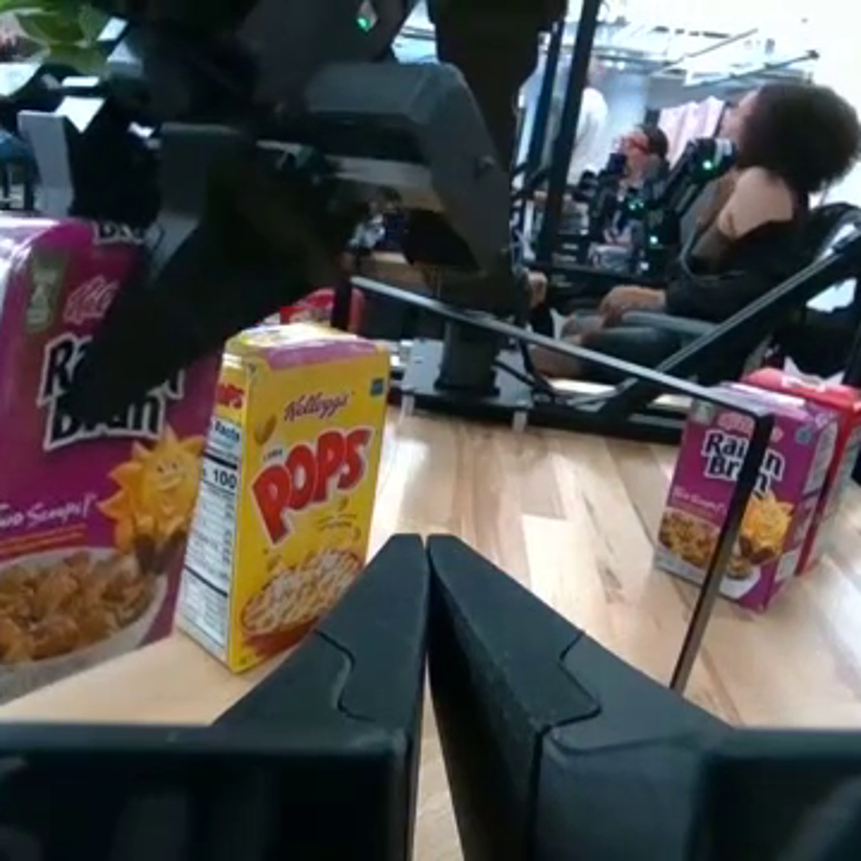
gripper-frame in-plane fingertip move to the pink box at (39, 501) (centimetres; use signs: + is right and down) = [-9.4, 2.9]
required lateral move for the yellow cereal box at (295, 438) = left
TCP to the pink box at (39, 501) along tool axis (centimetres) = 8.7
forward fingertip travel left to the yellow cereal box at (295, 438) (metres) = 0.176
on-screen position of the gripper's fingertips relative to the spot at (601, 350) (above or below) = below
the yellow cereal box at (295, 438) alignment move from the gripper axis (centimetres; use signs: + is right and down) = [-3.6, 4.4]
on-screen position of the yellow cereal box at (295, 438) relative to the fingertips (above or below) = above
